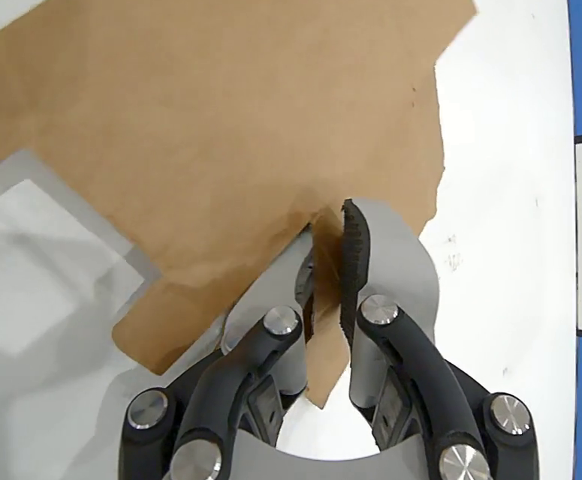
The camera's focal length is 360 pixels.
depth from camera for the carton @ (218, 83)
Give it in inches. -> Estimated at 4.7 in.
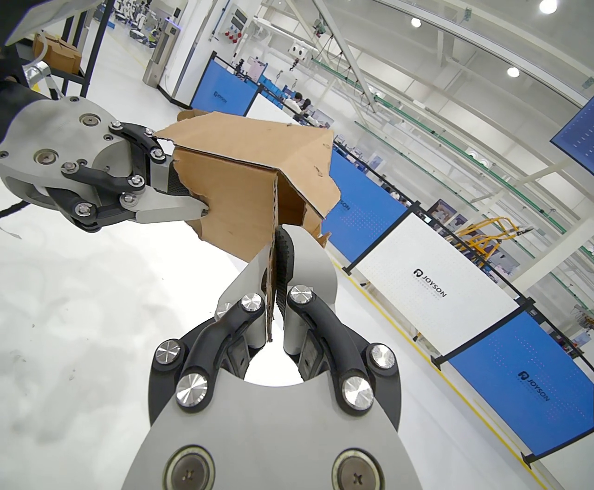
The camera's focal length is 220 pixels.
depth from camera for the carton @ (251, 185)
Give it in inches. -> Estimated at 5.5 in.
